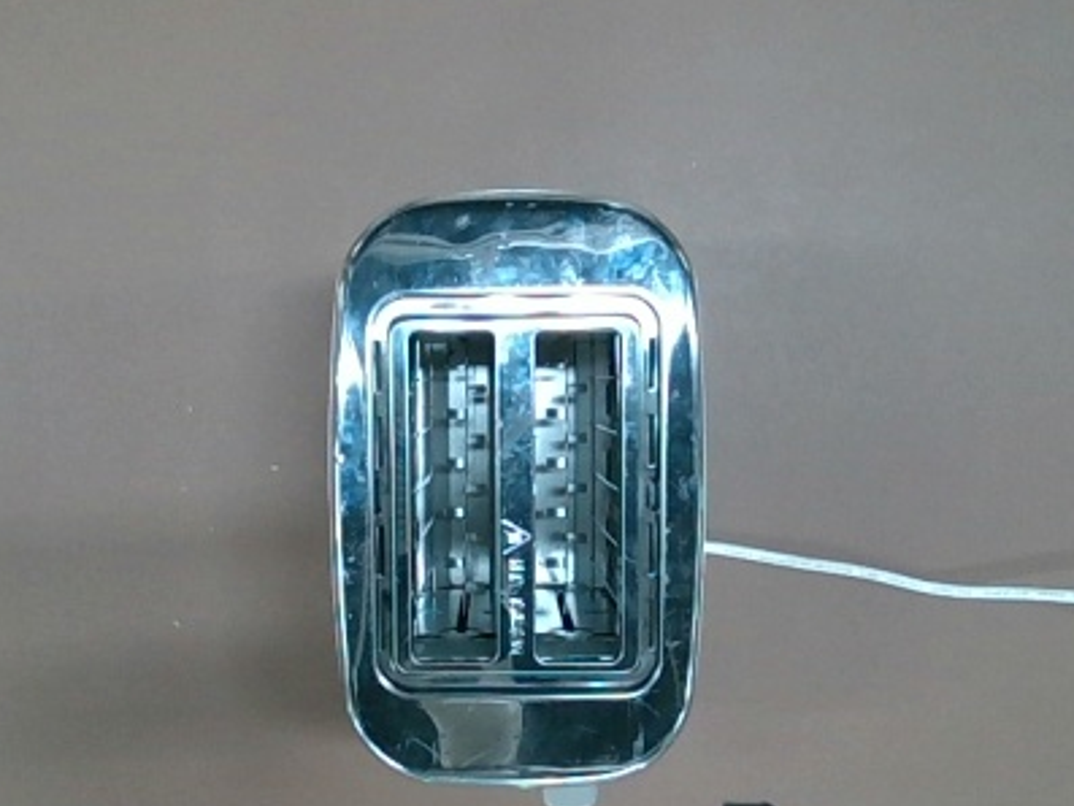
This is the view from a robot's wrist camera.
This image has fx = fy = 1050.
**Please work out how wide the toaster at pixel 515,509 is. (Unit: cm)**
15.4 cm.

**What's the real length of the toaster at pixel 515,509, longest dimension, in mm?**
246 mm.

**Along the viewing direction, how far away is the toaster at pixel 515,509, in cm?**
43.8 cm.

